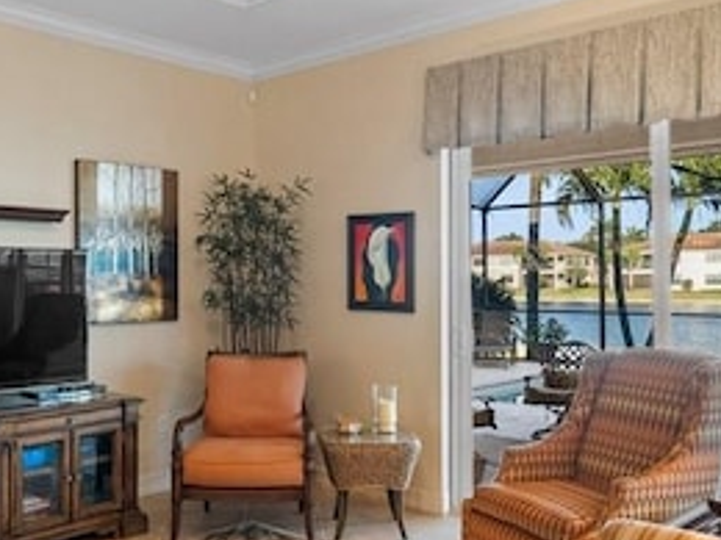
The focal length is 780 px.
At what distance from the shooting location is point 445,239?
457 centimetres

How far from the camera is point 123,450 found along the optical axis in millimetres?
3975

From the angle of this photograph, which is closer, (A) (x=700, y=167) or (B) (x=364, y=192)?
(A) (x=700, y=167)

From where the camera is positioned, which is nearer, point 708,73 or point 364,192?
point 708,73

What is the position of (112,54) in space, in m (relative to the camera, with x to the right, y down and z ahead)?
(-1.52, -1.31, 4.65)

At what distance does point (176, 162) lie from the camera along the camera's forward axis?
196 inches

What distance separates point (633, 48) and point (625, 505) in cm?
218

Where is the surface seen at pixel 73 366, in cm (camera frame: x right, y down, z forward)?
(-152, 51, 398)

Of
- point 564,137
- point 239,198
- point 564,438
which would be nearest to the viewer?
point 564,438

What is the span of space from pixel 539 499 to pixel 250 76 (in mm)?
3661

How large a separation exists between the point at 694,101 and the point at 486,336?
1728 millimetres

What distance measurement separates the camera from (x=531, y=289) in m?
4.62

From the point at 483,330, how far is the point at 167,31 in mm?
2612

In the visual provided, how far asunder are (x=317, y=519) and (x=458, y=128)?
2320 millimetres

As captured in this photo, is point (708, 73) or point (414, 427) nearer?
point (708, 73)

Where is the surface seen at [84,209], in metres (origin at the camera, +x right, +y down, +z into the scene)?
(-1.62, -0.35, 4.44)

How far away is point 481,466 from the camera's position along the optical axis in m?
4.66

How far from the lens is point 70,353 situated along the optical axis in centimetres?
397

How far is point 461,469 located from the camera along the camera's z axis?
4564 millimetres

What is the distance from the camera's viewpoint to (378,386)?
471 centimetres

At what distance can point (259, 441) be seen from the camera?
163 inches

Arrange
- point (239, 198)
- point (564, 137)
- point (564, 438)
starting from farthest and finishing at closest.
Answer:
point (239, 198)
point (564, 137)
point (564, 438)

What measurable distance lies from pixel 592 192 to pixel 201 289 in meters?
2.47
